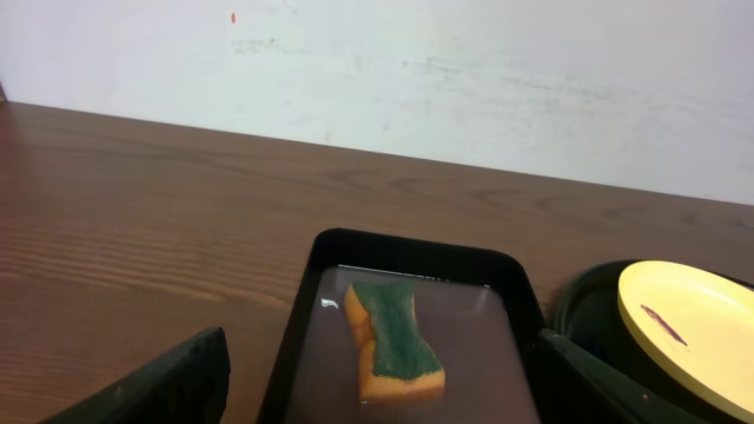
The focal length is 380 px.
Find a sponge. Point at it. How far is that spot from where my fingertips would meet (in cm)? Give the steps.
Where the fingertips would meet: at (376, 347), depth ≈ 9.5 cm
Sponge: at (402, 372), depth ≈ 24.6 cm
Forward = object depth - fingertip depth = 24.6 - 9.5 = 15.1 cm
Right of the fingertips ≈ 1.5 cm
Down from the fingertips ≈ 7.0 cm
Distance = √(forward² + right² + down²) = √(15.1² + 1.5² + 7.0²) = 16.7 cm
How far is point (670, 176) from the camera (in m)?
0.635
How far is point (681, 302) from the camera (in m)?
0.385
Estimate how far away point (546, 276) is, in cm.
40.2
